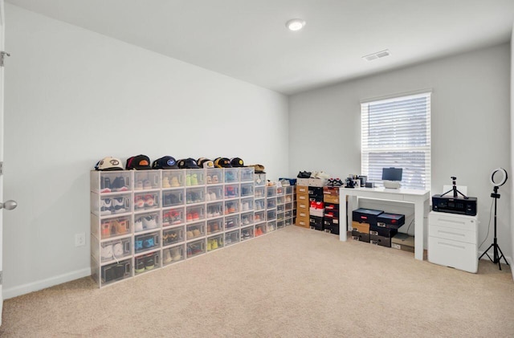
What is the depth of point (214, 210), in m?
3.418
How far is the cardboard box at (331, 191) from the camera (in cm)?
417.6
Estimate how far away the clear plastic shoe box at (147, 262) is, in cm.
275.6
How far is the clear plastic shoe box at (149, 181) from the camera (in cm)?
280.9
